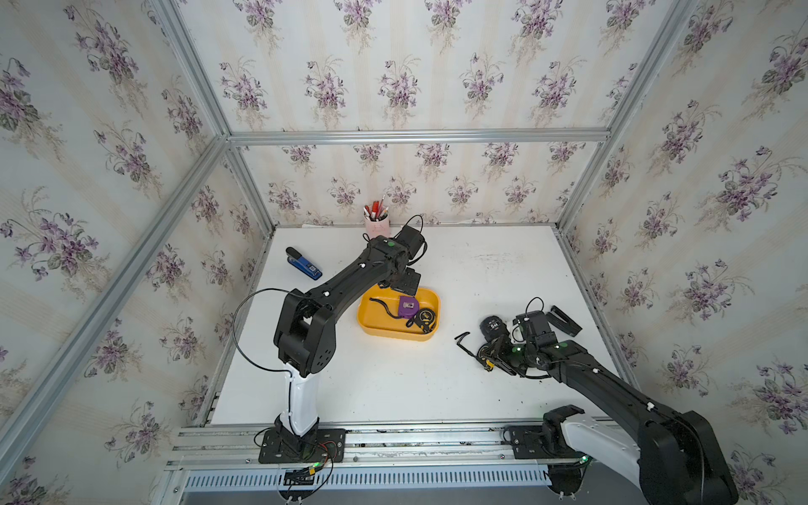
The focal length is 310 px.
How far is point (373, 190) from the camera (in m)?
1.144
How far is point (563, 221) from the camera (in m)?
1.237
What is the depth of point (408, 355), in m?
0.921
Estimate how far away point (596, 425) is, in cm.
59.3
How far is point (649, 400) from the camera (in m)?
0.473
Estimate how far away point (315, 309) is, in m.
0.526
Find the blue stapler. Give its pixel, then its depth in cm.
(297, 260), 108.2 cm
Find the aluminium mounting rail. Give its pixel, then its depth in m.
(470, 456), 0.738 m
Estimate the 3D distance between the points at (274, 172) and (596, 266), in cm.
117.6
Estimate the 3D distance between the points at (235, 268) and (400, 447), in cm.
74.9
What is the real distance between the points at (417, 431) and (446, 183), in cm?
80.5
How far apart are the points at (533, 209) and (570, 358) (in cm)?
77.0
